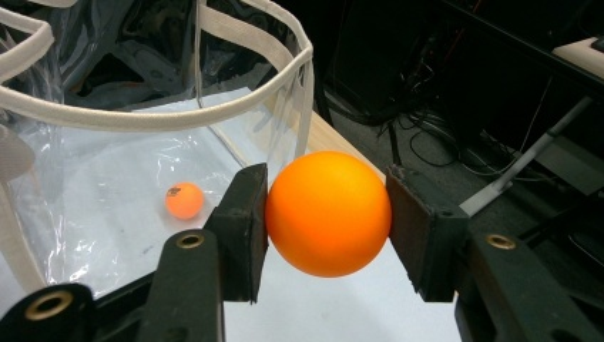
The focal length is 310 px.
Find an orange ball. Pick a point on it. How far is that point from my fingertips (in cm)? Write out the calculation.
Where the fingertips would meet: at (325, 188), depth ~ 11.2 cm
Orange ball: at (183, 195), depth ~ 32.8 cm
Forward = object depth - fingertip depth = 32.8 - 11.2 = 21.6 cm
Right of the fingertips ~ -13.4 cm
Down from the fingertips ~ 2.0 cm
Straight-line distance = sqrt(forward**2 + right**2 + down**2) = sqrt(21.6**2 + (-13.4)**2 + 2.0**2) = 25.5 cm
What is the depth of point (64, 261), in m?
0.291
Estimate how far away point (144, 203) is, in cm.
35.2
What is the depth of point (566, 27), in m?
1.102
